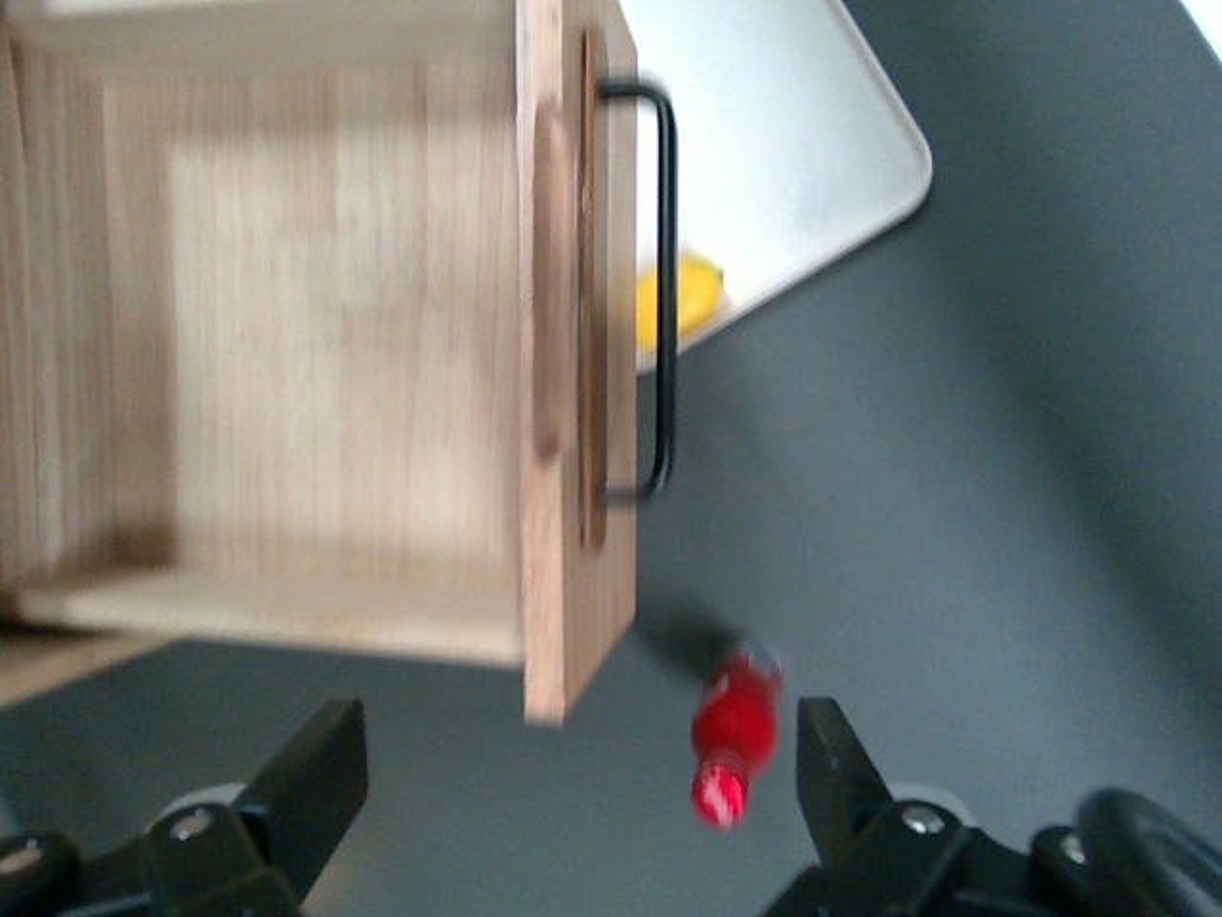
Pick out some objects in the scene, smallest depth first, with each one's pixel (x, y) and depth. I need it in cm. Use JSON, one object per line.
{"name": "wooden drawer", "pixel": [308, 335], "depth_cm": 35.5}
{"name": "red bottle", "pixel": [734, 728], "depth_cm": 42.3}
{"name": "yellow lemon", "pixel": [699, 281], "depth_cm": 50.6}
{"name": "white tray", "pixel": [797, 148], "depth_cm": 51.9}

